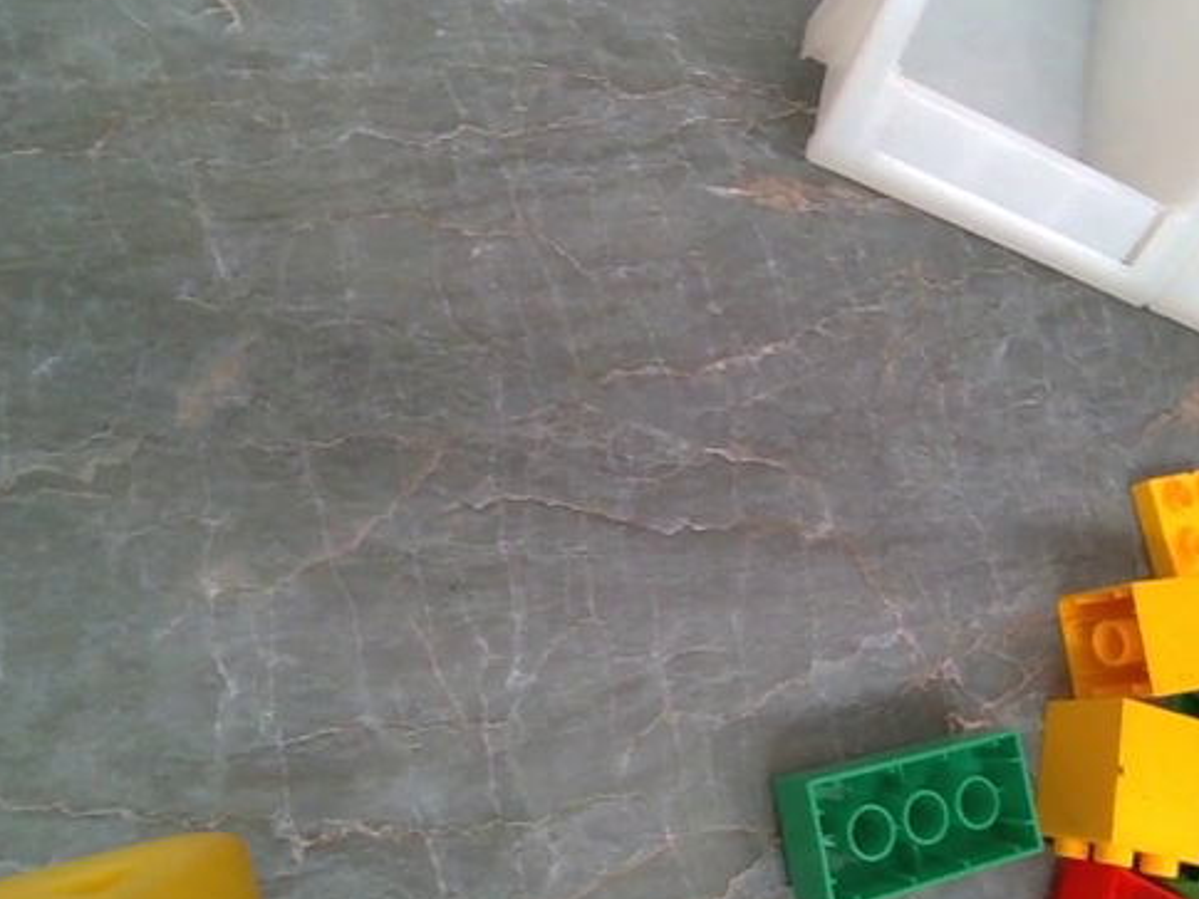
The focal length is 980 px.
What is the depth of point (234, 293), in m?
0.23
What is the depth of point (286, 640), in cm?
21.5
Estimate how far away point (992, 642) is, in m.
0.29
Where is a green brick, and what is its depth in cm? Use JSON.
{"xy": [905, 820], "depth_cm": 23.9}
